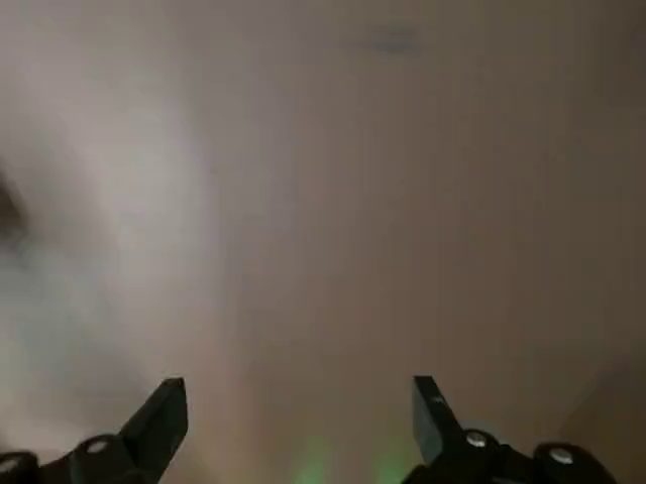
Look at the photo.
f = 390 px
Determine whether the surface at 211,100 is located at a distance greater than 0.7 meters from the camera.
no
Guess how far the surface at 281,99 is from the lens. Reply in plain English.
It's roughly 0.328 meters from the lens.
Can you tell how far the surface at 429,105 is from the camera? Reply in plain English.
That's 0.311 meters.
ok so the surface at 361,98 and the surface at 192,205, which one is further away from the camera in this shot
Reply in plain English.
The surface at 192,205 lies farther out.
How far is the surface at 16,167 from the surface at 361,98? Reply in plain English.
Close to 0.368 meters.
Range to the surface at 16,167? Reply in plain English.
It's roughly 0.408 meters from the lens.
